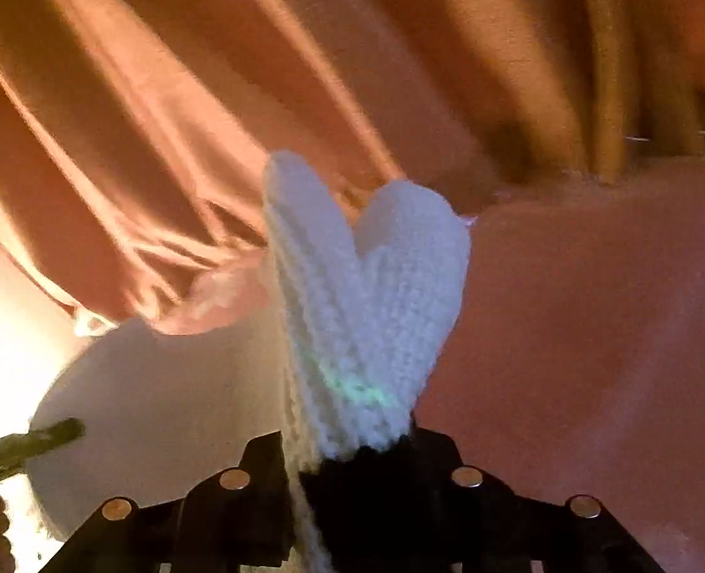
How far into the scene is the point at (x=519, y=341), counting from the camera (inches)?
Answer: 11.6
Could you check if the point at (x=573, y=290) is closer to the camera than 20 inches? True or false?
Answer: True.
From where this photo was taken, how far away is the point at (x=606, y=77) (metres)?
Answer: 0.278
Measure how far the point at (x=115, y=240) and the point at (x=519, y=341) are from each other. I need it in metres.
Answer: 0.621
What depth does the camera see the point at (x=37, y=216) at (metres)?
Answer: 0.513
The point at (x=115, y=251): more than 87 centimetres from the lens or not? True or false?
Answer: False.
